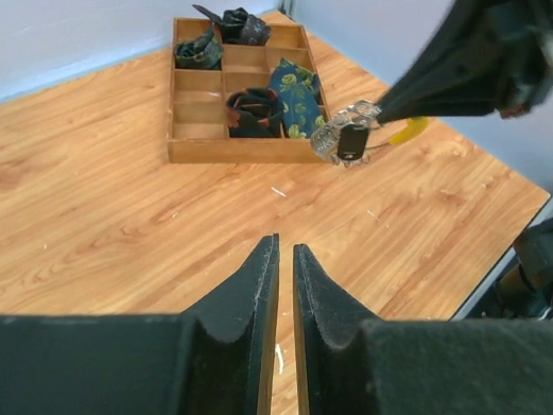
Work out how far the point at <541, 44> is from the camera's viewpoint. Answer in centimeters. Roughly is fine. 20 cm
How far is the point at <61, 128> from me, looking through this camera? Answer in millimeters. 657 mm
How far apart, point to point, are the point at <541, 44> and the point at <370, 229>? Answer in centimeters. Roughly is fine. 43 cm
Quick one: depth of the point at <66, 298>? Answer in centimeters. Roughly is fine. 49 cm
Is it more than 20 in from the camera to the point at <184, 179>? Yes
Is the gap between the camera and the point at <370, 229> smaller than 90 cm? Yes
